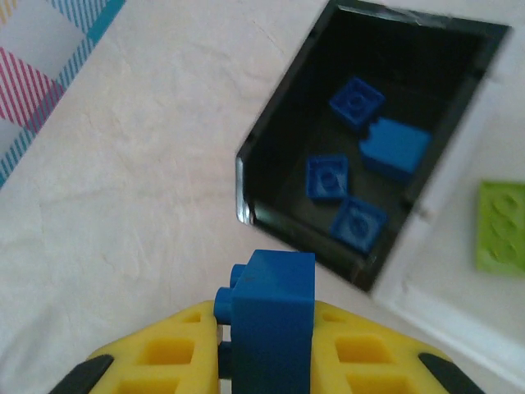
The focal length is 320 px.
Input: Suppose the gripper picks items starting from the bottom of the frame and working up. Which of the green brick at pixel (x=500, y=254) or the blue brick at pixel (x=358, y=102) does it pick second?
Output: The blue brick.
Input: If this photo were flipped top-to-bottom, on which side of centre would the green brick at pixel (x=500, y=254) be: right or left?
Output: Right.
Input: If you nudge a selection box from the blue brick at pixel (x=358, y=102) to the green brick at pixel (x=500, y=254) on this image using arrow keys, do you press right or left?
Output: Right.
Input: Suppose the image is mirrored top-to-bottom; is the green brick at pixel (x=500, y=254) then positioned lower in it than the blue brick at pixel (x=358, y=102)?
Output: No.
